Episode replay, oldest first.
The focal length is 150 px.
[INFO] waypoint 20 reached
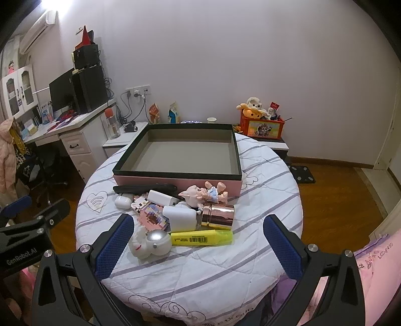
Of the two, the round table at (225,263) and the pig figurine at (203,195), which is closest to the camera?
the round table
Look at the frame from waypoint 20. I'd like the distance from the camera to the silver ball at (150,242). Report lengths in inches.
8.3 inches
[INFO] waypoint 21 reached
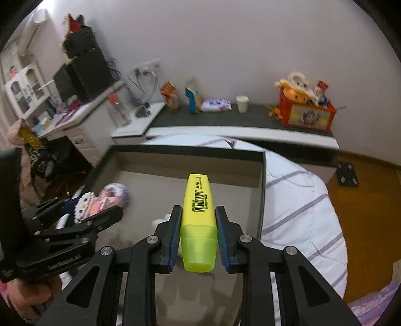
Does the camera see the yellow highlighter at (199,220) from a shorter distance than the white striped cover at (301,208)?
yep
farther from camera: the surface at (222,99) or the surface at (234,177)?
the surface at (222,99)
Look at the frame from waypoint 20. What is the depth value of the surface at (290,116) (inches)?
46.9 inches
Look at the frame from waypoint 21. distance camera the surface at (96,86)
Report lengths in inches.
31.2 inches
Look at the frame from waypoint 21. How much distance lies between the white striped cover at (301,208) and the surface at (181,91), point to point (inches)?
42.2 inches
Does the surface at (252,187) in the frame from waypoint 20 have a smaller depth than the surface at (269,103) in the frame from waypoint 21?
yep
